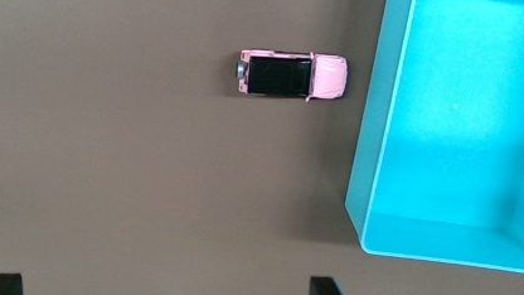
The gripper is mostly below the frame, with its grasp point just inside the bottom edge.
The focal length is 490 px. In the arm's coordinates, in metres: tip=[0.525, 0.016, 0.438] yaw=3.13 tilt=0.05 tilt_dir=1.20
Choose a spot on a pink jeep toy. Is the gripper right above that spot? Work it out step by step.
Pink jeep toy: at (290, 76)
Spot straight below the gripper: (197, 99)
Error right in the image ≈ 0.107 m
Error up in the image ≈ 0.032 m
Image right, in the arm's axes = (cos(yaw), sin(yaw)) = (cos(3.13), sin(3.13)) = (-1.000, 0.012)
Image up, in the arm's axes = (-sin(yaw), cos(yaw)) = (-0.012, -1.000)
Move = error right × image right + error up × image up = 0.107 × (-1.000, 0.012) + 0.032 × (-0.012, -1.000) = (-0.107, -0.031) m
Target = tip + move = (0.525, 0.016) + (-0.107, -0.031) = (0.418, -0.015) m
Length of the move = √((-0.107)² + (-0.031)²) = 0.111 m
Lined up (within 0.02 m)? 0.111 ≥ 0.02, so no
